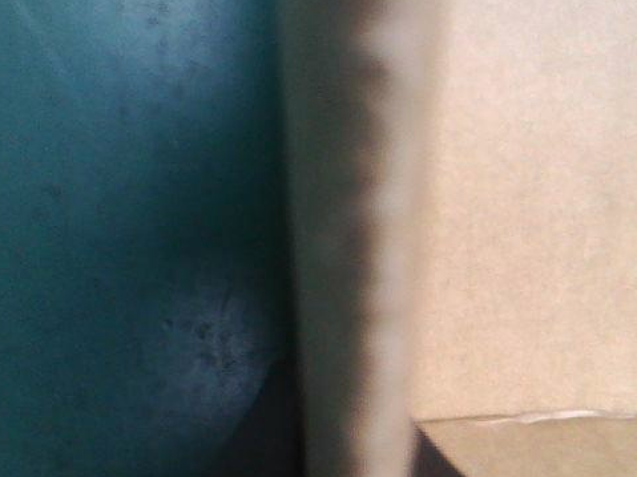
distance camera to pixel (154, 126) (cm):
17.7
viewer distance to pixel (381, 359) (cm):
18.6
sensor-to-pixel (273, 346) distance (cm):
19.3
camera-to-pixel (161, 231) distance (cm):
18.3
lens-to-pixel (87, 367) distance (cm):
18.6
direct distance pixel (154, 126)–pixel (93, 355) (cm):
6.6
